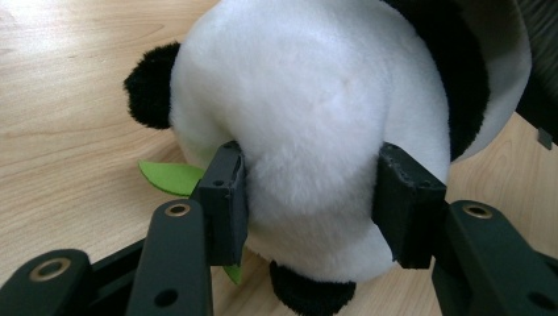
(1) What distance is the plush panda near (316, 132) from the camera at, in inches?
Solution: 3.1 inches
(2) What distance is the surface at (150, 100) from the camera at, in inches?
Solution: 4.4 inches
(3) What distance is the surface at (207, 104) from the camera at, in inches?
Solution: 3.7 inches
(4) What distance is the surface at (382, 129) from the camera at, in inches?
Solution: 3.4 inches
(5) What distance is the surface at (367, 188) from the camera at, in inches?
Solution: 3.3 inches
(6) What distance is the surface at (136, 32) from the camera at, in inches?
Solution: 8.2 inches
